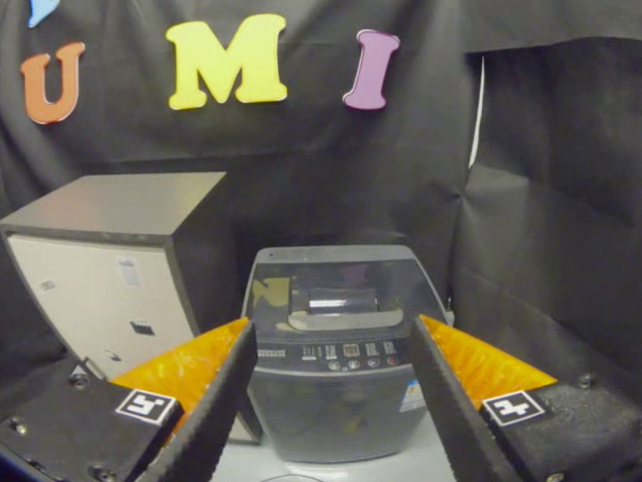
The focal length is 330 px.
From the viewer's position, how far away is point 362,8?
0.406 metres

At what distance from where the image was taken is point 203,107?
0.479 metres

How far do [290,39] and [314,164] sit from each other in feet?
0.840

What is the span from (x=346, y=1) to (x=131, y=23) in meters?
0.386

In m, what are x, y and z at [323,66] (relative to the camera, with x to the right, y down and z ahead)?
(-0.001, -0.334, 0.471)

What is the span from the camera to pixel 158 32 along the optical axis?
15.06 inches

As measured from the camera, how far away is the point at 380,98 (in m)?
0.502

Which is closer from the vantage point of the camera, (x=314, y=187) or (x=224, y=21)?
(x=224, y=21)

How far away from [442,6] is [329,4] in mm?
216

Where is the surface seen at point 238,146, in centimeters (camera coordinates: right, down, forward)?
(-14.6, -18.4, 53.0)

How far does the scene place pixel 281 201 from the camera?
0.578m

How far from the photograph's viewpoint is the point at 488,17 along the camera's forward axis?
14.86 inches

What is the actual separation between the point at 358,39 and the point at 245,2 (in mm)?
210

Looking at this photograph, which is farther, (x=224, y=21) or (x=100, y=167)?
(x=100, y=167)

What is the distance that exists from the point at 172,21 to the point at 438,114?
1.704 feet

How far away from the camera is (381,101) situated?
504 mm

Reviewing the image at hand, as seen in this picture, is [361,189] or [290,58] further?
[361,189]

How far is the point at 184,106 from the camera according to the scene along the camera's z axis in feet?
1.522

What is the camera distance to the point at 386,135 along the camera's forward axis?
54.1 centimetres

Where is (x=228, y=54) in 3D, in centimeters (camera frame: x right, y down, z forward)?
(-15.8, -33.8, 42.8)

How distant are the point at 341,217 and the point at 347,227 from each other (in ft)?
0.086
